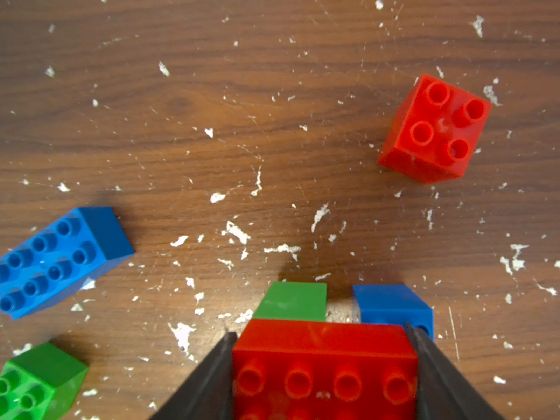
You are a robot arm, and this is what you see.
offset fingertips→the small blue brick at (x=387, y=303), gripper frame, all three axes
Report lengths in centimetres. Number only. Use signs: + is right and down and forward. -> (3.3, -0.1, 2.0)
